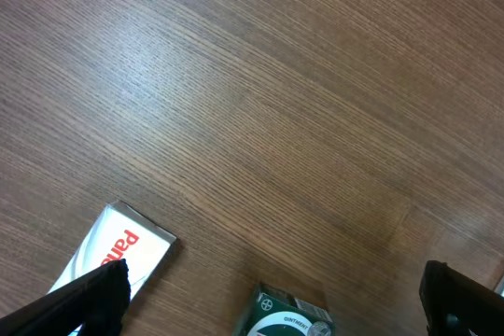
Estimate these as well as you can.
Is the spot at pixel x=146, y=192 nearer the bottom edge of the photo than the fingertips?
No.
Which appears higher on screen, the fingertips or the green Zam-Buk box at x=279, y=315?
The fingertips.
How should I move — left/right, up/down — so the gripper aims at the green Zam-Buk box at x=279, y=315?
Right 2 millimetres and down 114 millimetres.
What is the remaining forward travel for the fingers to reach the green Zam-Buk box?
Approx. 74 millimetres.
